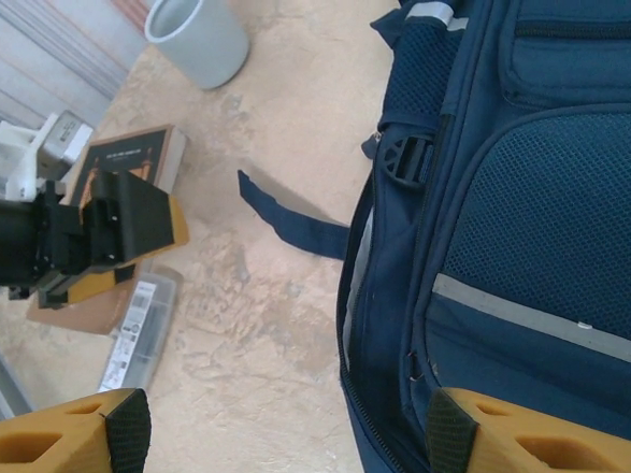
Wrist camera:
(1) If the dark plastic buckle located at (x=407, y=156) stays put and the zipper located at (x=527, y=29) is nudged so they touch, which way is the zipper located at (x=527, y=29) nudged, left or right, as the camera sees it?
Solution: Left.
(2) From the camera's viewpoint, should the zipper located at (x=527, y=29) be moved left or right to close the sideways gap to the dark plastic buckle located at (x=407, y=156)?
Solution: Left.
